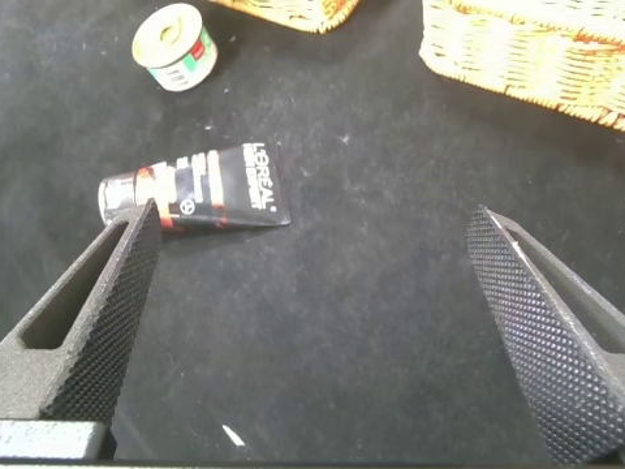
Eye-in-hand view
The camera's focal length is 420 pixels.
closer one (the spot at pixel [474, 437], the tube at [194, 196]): spot at pixel [474, 437]
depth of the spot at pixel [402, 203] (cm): 27.8
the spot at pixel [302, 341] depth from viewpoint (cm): 26.7
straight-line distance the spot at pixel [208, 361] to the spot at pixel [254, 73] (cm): 23.4
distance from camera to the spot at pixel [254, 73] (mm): 354
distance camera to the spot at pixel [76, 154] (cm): 38.5
